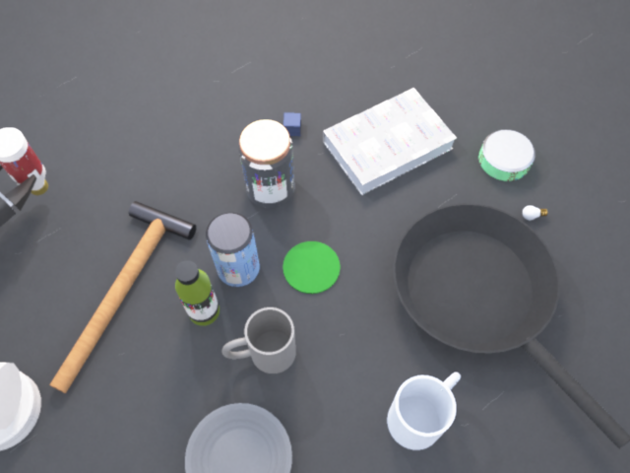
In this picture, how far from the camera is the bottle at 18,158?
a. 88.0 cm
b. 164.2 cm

a.

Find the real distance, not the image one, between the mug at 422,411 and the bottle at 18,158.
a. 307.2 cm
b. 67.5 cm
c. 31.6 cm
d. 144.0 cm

b.

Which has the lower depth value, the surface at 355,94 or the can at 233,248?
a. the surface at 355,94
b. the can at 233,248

b.

